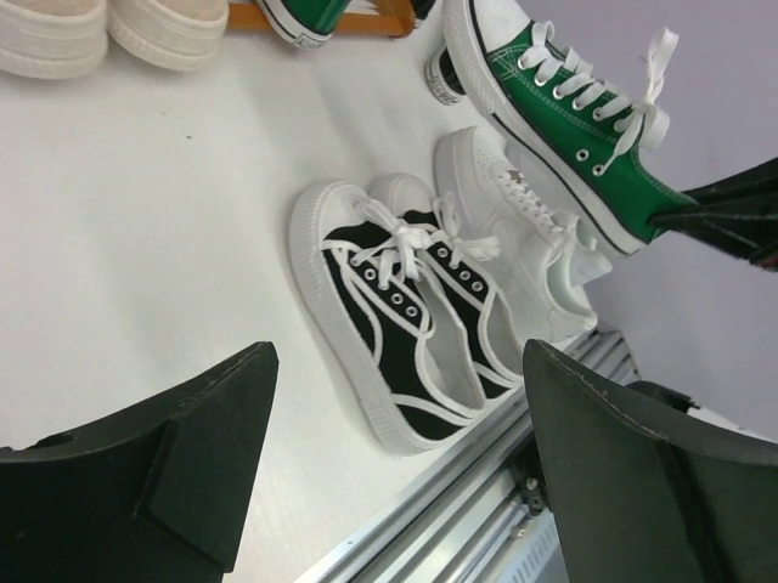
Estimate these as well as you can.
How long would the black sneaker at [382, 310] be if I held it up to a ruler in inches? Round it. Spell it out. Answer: nine inches
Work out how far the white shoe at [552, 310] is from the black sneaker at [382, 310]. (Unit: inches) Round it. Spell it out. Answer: nine inches
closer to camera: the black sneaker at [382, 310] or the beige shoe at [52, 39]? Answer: the beige shoe
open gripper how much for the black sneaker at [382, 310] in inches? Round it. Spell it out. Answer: four inches
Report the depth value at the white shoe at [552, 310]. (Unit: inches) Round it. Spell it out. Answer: twenty inches
